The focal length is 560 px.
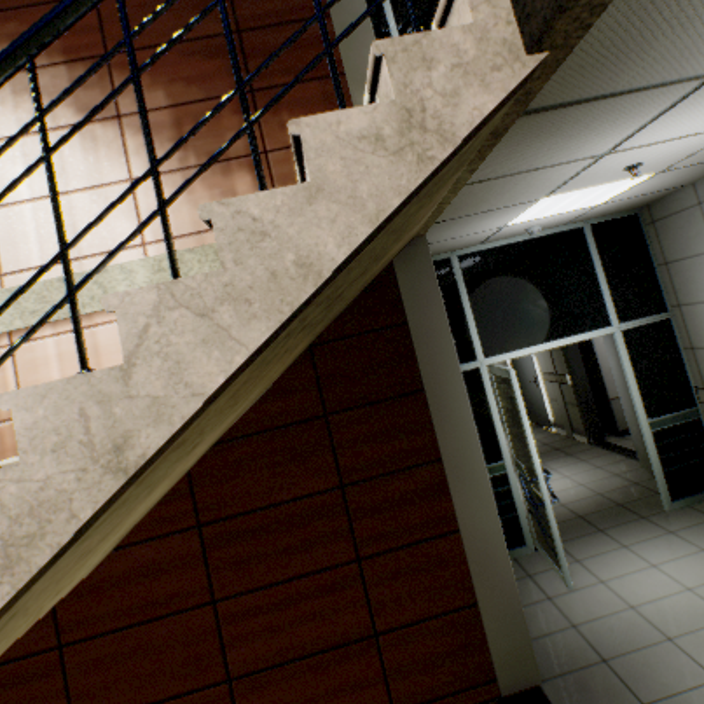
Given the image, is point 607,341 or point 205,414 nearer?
point 205,414

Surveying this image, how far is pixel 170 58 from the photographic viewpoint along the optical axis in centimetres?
406

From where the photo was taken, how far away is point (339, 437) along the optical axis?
13.5ft

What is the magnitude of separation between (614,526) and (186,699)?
4456mm

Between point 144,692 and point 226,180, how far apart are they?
349 cm

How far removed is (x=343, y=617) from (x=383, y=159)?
11.6ft

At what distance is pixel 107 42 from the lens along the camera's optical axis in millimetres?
4041

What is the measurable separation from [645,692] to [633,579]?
1.46 meters

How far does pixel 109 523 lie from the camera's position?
2010mm

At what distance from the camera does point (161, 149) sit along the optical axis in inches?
160

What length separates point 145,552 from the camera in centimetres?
409

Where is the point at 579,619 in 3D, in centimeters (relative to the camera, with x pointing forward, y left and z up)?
(476, -183, -209)

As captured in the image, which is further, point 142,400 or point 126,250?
point 126,250

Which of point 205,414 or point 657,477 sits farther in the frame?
point 657,477

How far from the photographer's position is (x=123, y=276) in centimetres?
404

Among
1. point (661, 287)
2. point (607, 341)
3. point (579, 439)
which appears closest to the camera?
point (661, 287)

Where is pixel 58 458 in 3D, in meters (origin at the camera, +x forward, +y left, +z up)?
(1.40, 0.69, -0.24)

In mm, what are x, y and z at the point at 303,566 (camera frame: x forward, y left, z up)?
(4126, 321, -1435)

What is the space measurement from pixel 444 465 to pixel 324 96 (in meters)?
2.90

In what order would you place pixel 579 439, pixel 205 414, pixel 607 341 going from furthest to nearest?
pixel 579 439 → pixel 607 341 → pixel 205 414

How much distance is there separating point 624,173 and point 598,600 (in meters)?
3.52

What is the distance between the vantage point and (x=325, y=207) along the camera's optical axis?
1.42 m

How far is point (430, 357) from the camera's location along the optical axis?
4.11 metres
